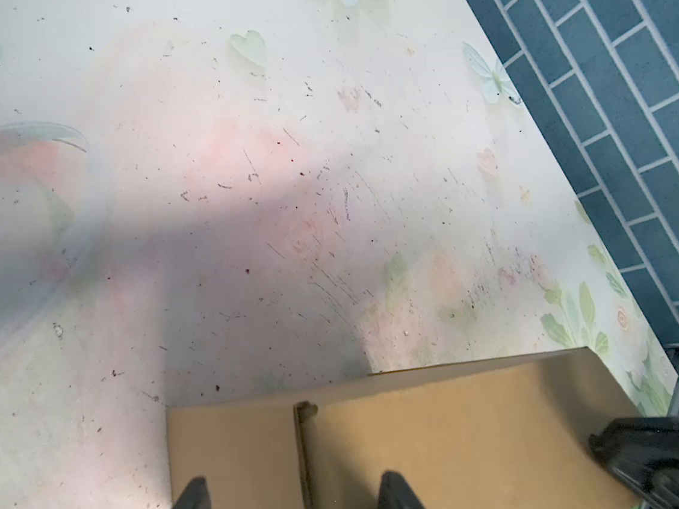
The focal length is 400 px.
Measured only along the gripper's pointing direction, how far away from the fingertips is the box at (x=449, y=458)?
1.5 centimeters

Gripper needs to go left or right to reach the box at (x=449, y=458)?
right

